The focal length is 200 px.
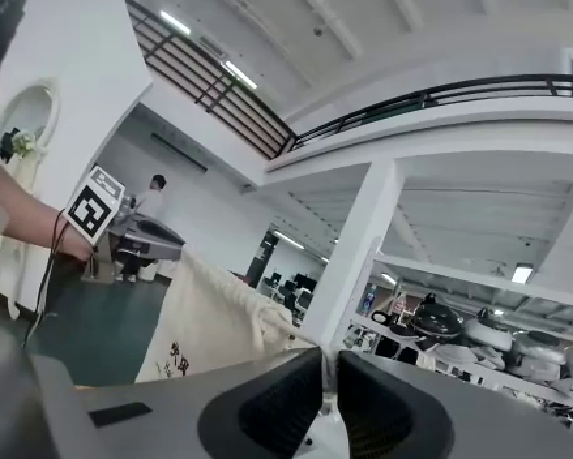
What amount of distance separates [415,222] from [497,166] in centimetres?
169.8

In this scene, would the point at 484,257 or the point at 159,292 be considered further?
the point at 159,292

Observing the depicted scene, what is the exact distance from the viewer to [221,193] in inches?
172.08

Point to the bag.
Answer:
[206, 313]

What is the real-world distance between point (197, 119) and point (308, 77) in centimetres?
355.4

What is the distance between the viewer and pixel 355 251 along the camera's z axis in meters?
1.240

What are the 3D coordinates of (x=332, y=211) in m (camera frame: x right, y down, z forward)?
(0.873, -0.354, 3.780)

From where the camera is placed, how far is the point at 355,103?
4.493 meters

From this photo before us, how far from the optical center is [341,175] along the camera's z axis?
6.647ft

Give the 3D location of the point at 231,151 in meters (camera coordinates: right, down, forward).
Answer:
(-0.920, -1.268, 3.253)

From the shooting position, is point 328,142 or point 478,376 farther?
point 328,142

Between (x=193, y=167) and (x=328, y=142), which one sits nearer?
(x=328, y=142)

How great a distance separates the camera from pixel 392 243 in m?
3.266

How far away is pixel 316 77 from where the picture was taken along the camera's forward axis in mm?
4661

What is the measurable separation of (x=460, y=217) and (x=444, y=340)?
1737 millimetres

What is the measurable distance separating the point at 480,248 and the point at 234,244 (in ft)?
15.376

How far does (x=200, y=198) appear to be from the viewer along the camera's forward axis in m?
4.148

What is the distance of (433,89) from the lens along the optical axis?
162.9 centimetres
